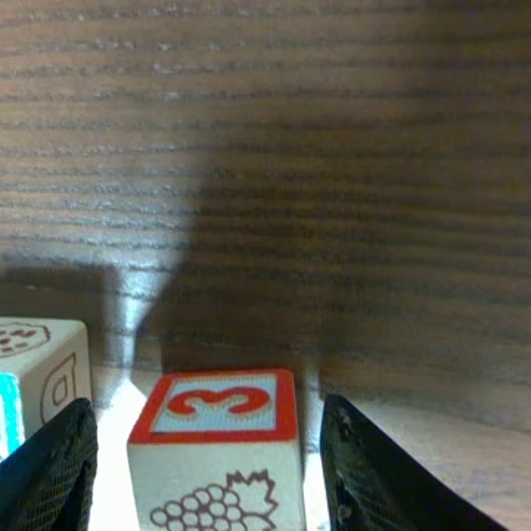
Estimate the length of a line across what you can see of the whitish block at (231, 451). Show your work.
Physical size ≈ 2.9 cm
Edge pixels: (128, 456), (298, 449)
Apparent size = √((298 − 128)² + (456 − 449)²) = 170 px
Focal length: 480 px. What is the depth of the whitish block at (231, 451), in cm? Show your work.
Distance = focal length × physical size / apparent size = 480 × 2.9 / 170 = 8.2 cm
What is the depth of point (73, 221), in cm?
10.9
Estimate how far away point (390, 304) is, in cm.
9.9
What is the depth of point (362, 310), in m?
0.100
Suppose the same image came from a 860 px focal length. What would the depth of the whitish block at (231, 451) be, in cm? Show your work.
Distance = focal length × physical size / apparent size = 860 × 2.9 / 170 = 14.7 cm
